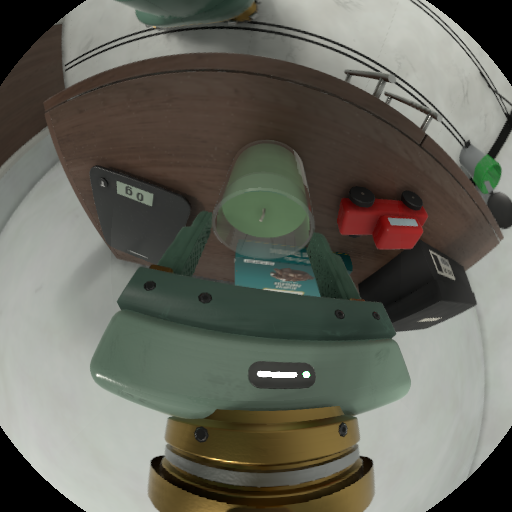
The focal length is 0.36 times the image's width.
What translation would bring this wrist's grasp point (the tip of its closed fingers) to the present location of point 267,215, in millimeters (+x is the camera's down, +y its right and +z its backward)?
(-16, 5, -9)

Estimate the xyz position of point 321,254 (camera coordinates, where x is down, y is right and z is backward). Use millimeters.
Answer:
(-1, 47, -128)

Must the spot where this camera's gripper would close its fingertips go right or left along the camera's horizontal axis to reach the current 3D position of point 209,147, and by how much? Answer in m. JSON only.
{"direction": "left", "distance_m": 0.054}

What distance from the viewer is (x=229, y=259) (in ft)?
1.151

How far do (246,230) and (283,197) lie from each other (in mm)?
53

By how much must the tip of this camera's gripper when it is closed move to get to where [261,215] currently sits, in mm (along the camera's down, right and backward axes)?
(-16, 0, -10)

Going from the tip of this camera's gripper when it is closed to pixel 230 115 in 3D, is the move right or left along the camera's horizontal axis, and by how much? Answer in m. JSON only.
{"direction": "left", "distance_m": 0.029}

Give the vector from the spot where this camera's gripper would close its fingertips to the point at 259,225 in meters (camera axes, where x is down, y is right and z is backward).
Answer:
(-0.009, -0.002, -0.021)

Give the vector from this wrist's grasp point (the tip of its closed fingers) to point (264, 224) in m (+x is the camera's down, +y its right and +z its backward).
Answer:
(-0.009, 0.003, -0.019)

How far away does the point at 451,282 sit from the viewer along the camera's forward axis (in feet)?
0.697

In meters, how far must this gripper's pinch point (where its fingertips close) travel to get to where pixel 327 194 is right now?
0.113

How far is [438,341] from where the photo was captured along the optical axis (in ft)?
1.438

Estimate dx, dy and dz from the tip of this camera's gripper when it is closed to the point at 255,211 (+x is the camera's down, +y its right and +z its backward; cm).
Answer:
(-1.9, -0.6, -0.6)

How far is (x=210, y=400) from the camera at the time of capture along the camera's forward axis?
0.033 m

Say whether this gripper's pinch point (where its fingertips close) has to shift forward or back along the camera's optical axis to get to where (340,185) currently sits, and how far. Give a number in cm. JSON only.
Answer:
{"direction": "forward", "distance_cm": 4.1}

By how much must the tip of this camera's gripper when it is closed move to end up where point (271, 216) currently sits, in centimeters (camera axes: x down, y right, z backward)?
(-1.5, 0.9, -1.0)

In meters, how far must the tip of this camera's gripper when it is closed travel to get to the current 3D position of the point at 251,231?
0.030

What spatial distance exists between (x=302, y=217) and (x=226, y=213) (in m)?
0.067

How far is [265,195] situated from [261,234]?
48mm

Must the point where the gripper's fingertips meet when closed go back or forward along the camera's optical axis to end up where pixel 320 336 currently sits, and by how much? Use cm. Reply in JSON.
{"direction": "back", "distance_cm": 9.6}
